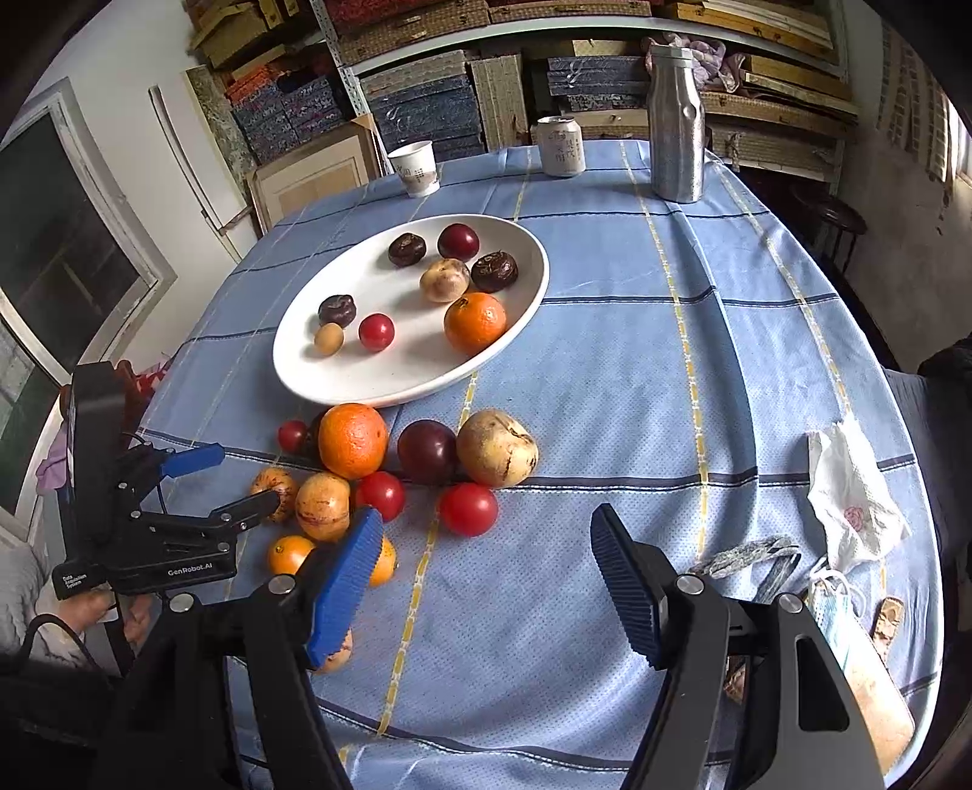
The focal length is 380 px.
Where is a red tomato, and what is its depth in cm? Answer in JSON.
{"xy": [467, 508], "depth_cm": 19.3}
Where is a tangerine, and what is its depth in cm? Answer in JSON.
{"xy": [477, 316], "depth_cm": 24.5}
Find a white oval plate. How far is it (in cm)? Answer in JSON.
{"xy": [420, 363], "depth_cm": 28.3}
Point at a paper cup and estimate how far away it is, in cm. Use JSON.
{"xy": [413, 163], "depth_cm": 46.6}
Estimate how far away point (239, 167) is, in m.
1.119
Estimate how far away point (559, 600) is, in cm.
17.7
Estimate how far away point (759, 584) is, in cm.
15.0
